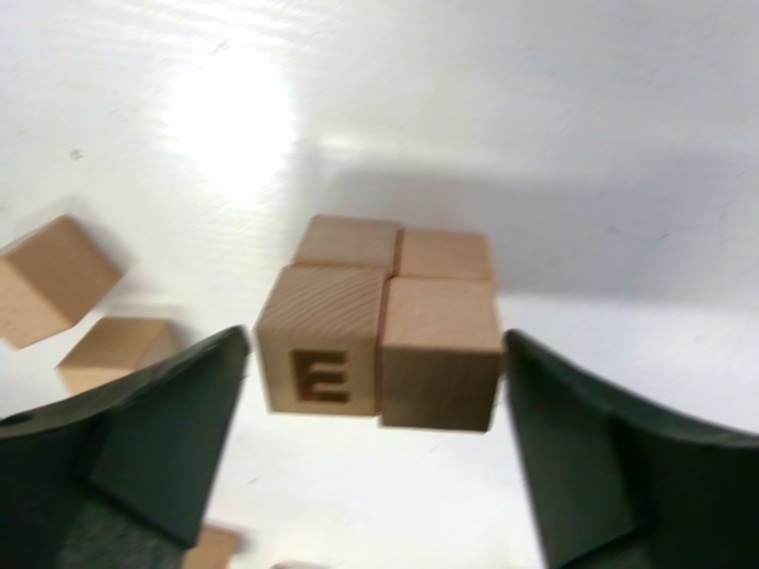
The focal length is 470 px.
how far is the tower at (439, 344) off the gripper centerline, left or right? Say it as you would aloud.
two centimetres to the right

